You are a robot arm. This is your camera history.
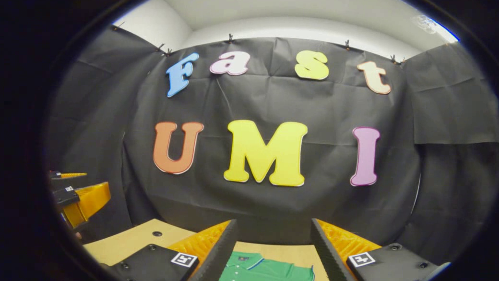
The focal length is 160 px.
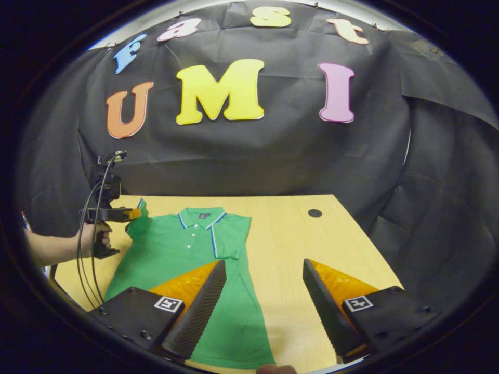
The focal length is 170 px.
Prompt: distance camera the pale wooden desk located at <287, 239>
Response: I'd estimate 45.2 centimetres.

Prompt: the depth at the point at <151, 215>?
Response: Estimated at 57.3 centimetres.

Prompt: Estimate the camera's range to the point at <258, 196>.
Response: It's 70.8 centimetres away.

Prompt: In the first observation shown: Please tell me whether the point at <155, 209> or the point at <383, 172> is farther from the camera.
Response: Looks like the point at <155, 209>.

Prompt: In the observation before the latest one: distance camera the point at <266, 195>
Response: Roughly 59.5 centimetres.

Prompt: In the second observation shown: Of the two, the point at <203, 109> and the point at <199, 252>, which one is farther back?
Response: It's the point at <203, 109>.

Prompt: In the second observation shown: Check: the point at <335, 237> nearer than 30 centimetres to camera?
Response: no

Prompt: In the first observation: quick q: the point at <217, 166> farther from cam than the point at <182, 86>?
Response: no

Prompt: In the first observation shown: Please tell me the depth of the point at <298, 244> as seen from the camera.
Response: Around 52.7 centimetres.

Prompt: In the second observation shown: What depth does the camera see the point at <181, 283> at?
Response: The point at <181, 283> sits about 9.6 centimetres away.

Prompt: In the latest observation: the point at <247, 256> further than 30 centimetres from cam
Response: yes

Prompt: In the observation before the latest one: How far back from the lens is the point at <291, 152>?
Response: Approximately 61.5 centimetres.

